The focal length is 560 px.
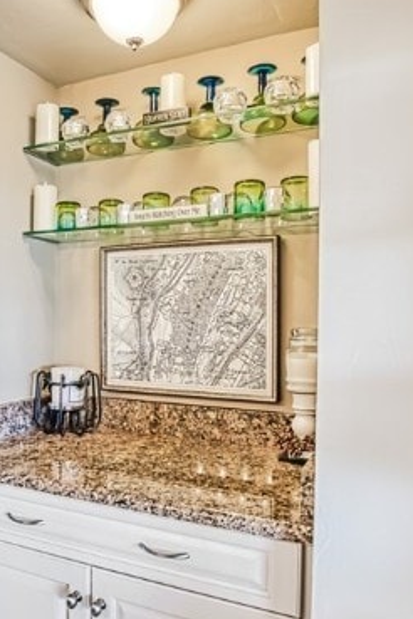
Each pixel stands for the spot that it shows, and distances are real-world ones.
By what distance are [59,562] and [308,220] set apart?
116cm

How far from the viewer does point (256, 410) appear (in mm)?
1745

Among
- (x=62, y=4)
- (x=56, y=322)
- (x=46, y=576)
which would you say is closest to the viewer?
(x=46, y=576)

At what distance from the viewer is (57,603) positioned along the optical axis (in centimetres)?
130

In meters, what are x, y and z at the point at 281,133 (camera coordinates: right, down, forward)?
(0.21, -0.51, 1.79)

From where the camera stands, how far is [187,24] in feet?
5.80

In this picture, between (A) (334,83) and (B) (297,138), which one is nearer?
(A) (334,83)

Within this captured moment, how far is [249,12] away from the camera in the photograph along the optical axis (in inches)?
67.9

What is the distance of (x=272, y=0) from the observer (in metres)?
1.67

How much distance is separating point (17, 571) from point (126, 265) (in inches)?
40.7

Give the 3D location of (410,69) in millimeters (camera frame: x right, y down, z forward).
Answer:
(323, -383, 1020)

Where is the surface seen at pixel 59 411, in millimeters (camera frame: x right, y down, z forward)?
(-502, 352, 1829)

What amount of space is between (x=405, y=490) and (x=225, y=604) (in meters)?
0.46

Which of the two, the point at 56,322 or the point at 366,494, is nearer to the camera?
the point at 366,494

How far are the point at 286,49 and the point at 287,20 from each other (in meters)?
0.08

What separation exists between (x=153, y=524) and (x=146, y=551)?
0.07 meters

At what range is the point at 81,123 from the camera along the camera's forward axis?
185 centimetres

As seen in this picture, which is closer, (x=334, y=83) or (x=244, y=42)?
(x=334, y=83)

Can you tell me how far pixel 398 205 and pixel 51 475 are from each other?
0.97m

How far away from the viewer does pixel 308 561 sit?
108 centimetres

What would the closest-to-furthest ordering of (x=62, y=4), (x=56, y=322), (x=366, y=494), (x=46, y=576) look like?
(x=366, y=494), (x=46, y=576), (x=62, y=4), (x=56, y=322)

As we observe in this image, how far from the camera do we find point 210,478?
1.36 m

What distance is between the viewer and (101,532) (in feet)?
4.12
